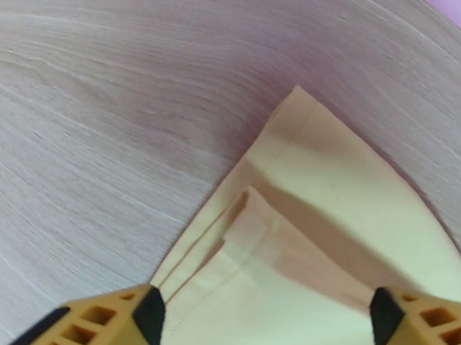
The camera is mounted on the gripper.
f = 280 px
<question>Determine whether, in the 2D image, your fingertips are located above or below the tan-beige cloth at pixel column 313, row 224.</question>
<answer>The fingertips appear below the tan-beige cloth at pixel column 313, row 224 in the 2D image.</answer>
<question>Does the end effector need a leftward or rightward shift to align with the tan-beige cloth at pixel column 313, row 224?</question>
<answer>Hmm, right.</answer>
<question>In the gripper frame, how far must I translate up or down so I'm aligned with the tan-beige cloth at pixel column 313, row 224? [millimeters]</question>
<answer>You'd move 21 mm down.</answer>
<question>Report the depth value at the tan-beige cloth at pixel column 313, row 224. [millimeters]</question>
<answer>That's 161 mm.</answer>
